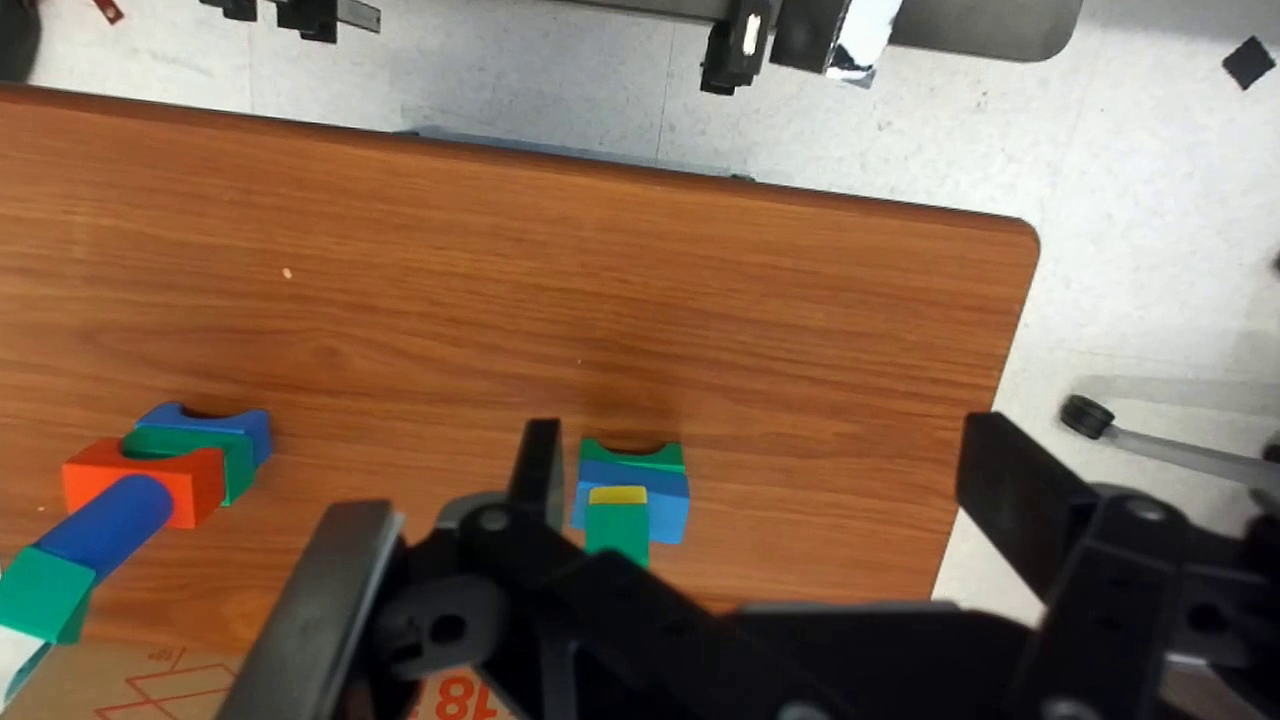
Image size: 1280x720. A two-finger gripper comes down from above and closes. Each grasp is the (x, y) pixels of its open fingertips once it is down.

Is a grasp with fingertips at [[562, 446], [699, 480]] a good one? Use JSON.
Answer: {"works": false, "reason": "slips"}

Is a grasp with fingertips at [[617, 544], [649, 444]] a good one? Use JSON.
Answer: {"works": true}

